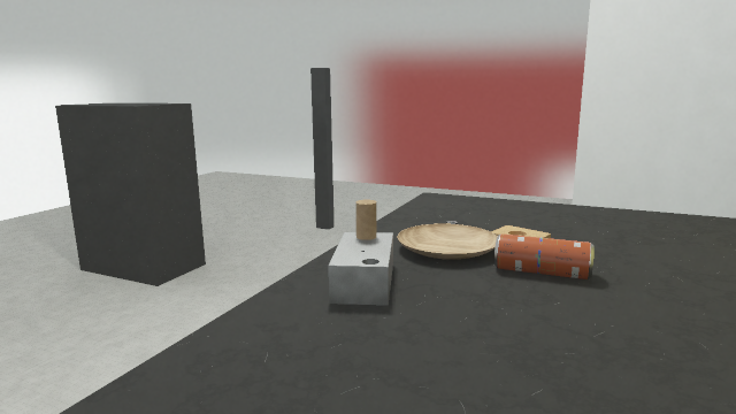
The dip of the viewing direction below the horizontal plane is 14°.
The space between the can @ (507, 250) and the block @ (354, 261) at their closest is 0.151 metres.
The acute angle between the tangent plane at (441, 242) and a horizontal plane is 3°.
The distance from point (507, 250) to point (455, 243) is 0.155 metres.
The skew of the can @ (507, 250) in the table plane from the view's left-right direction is 22°.
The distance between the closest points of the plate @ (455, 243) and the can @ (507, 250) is 0.010 metres.
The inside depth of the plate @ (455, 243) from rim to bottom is 0.020 metres.
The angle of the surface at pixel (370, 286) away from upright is 0°.
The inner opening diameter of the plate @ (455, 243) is 0.168 metres.
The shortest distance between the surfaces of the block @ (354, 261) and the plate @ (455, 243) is 0.034 metres.
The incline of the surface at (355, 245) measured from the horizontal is 0°.
